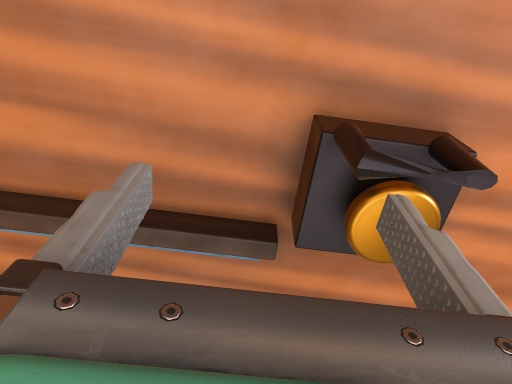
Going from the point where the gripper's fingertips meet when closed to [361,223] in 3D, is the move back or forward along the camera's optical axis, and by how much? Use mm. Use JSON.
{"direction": "forward", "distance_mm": 39}

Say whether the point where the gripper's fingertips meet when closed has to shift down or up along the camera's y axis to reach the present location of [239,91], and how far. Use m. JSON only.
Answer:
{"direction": "up", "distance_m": 0.072}

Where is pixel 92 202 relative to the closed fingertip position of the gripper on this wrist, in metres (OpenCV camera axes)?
(-0.065, 0.001, -0.042)

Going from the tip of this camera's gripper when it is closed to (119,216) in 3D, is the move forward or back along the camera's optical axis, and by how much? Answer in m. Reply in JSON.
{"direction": "back", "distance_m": 0.043}

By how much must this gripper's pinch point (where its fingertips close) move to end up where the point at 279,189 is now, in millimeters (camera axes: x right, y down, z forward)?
(13, -4, 108)

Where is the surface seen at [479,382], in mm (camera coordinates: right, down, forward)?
(42, 36, 64)

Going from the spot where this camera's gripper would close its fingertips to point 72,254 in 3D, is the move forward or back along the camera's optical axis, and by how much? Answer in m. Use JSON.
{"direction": "back", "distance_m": 0.067}

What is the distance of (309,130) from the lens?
9.81 inches

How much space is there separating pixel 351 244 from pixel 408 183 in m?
0.049

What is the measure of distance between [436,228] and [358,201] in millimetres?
50

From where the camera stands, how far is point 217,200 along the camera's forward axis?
10.97 inches

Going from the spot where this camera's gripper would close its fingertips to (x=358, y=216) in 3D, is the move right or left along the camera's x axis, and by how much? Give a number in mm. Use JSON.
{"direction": "right", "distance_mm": 54}

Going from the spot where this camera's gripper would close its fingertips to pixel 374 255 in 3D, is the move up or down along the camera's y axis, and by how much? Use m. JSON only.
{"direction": "down", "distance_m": 0.037}

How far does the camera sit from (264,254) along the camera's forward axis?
26.9cm

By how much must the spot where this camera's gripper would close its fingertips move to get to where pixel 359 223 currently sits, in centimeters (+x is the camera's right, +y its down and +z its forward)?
(5.5, 1.6, 3.9)

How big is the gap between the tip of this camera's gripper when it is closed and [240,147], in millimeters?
100

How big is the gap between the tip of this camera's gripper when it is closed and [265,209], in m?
0.118

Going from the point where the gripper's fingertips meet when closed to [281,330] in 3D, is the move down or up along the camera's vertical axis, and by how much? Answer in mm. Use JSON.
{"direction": "down", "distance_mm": 25}

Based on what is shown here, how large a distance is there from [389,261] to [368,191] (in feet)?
0.165

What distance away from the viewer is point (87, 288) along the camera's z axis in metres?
0.072
